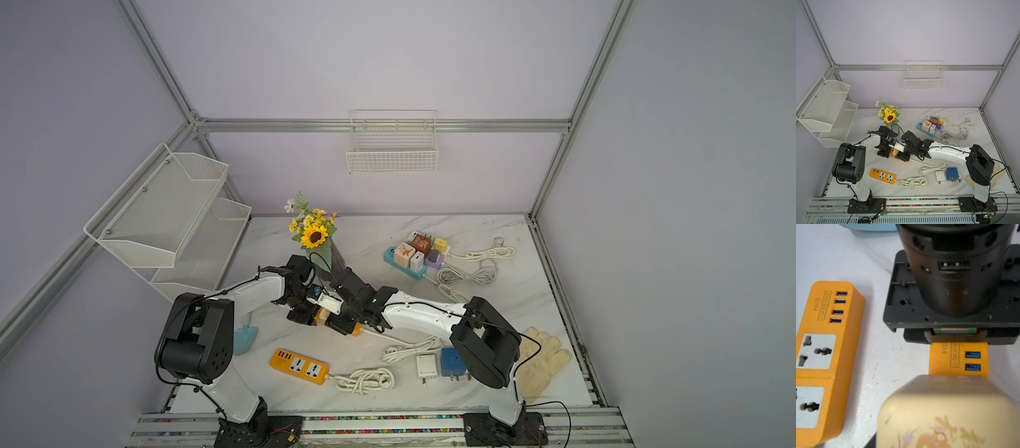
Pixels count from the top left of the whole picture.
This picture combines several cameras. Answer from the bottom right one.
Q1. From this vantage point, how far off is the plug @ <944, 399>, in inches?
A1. 2.4 in

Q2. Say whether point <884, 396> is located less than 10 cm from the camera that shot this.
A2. no

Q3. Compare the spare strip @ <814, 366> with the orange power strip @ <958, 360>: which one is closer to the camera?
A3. the orange power strip

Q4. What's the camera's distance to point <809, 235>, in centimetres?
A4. 29.2 cm

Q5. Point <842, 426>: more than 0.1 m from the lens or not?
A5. yes

